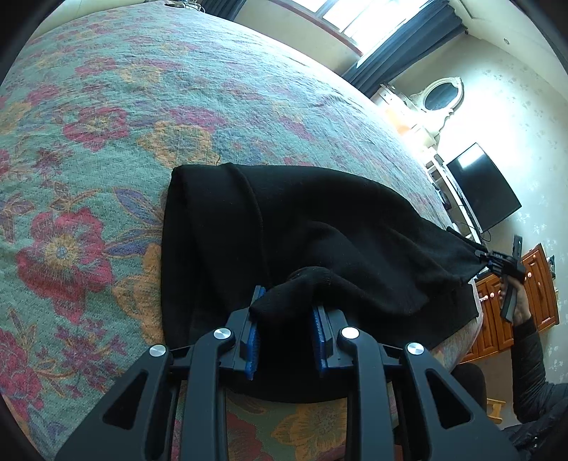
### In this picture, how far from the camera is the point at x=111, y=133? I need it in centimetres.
12.0 cm

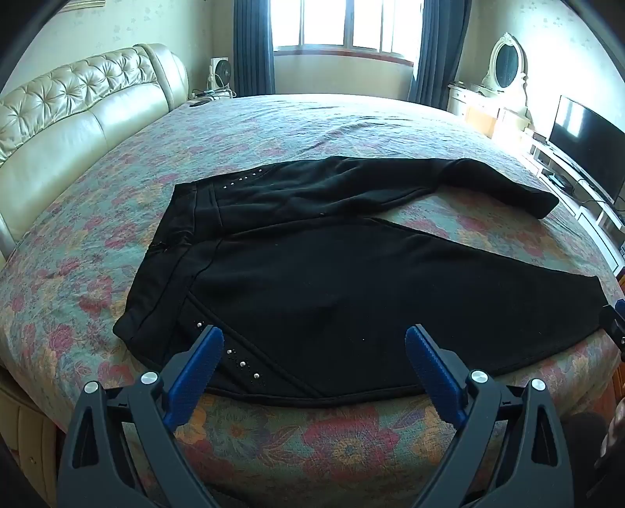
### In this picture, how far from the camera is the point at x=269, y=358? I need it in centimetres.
17.9 cm

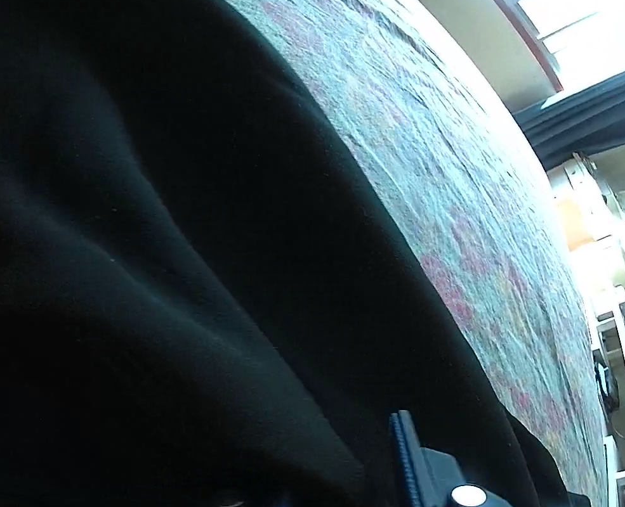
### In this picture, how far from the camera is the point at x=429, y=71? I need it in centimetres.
51.3 cm

